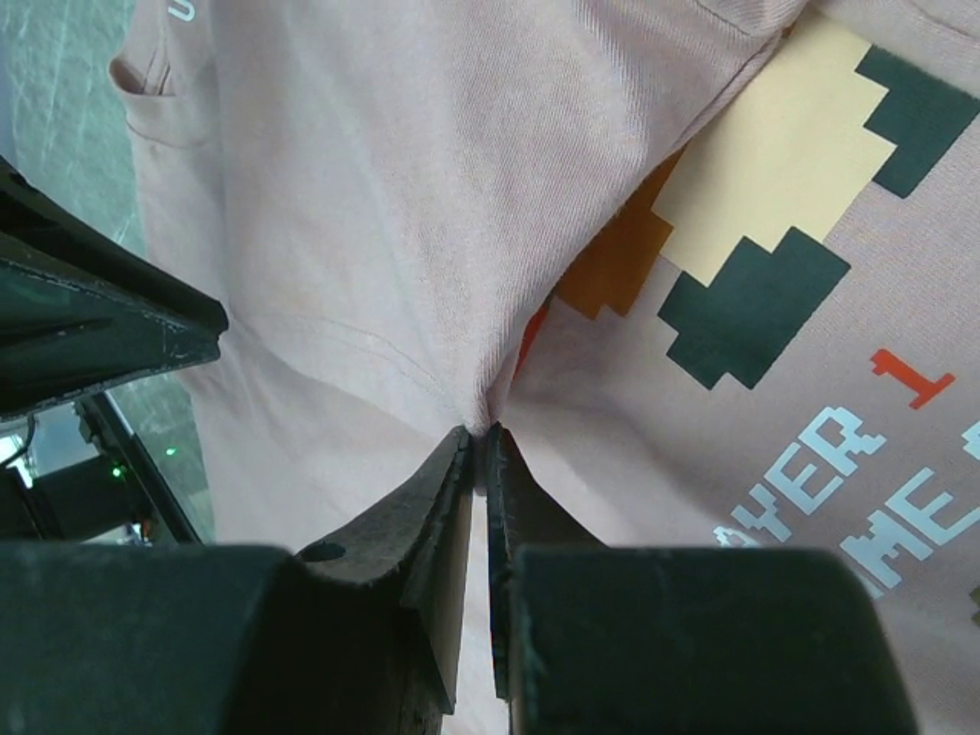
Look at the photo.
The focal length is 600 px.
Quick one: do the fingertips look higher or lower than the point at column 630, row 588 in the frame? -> higher
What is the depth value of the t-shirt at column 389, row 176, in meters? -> ~0.165 m
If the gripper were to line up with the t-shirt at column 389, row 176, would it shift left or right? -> left
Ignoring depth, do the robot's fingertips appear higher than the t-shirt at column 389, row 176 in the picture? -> no
